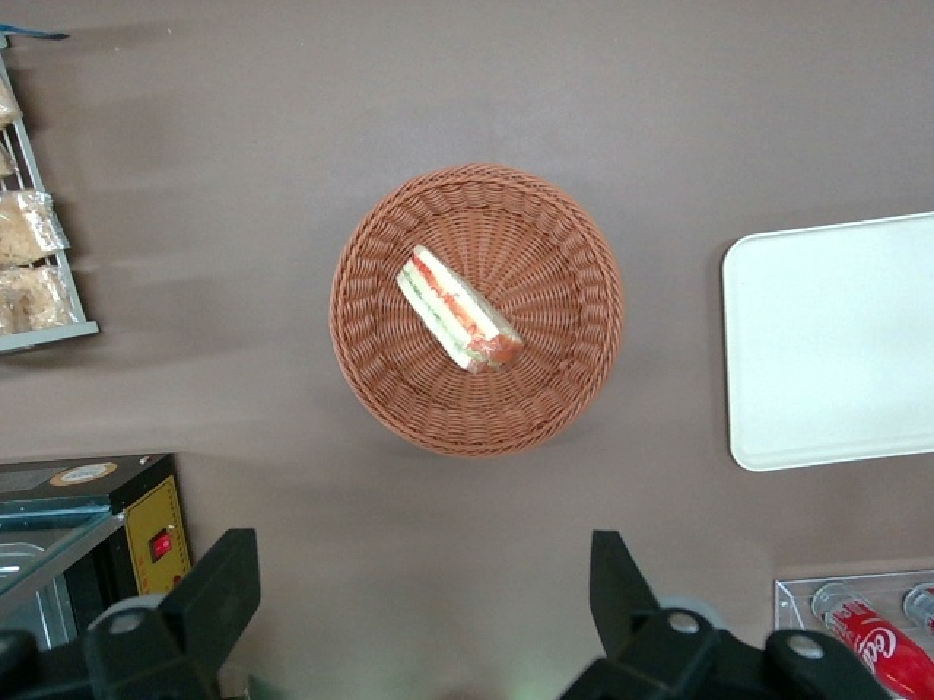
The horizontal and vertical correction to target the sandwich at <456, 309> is 0.0 inches right and 1.4 inches up.
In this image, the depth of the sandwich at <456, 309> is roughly 20.4 inches.
